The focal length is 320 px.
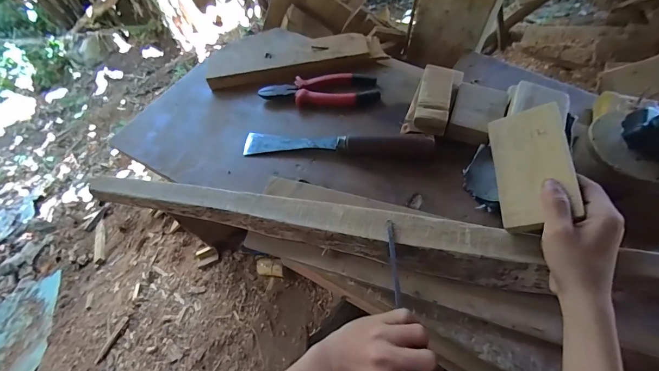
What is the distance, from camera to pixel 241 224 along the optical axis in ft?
1.289

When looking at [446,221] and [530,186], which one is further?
[446,221]

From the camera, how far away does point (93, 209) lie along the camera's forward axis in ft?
7.367

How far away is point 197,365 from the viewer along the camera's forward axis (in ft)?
3.301

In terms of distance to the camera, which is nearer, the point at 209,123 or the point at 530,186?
the point at 530,186

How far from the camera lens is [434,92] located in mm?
452

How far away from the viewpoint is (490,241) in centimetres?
33.4

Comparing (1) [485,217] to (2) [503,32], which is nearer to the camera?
(1) [485,217]

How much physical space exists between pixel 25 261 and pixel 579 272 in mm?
2836

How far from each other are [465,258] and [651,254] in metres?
0.174

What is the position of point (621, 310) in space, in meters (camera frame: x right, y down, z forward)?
(0.291, 0.125, 0.315)

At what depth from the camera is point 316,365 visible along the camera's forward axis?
0.306 meters

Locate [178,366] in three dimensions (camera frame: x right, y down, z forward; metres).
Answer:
(-0.483, 0.577, 1.013)

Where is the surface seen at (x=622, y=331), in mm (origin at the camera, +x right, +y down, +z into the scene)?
(293, 146, 315)

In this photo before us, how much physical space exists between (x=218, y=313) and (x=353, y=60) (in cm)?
94.3

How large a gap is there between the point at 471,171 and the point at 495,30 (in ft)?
6.823

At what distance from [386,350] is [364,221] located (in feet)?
0.446

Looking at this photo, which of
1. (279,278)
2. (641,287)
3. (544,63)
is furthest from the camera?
(544,63)

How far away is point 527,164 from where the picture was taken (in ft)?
1.068

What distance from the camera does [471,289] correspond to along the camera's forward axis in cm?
33.6

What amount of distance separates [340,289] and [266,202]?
0.149m

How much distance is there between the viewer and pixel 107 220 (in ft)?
6.715

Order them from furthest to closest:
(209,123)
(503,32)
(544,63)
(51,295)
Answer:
1. (503,32)
2. (544,63)
3. (51,295)
4. (209,123)
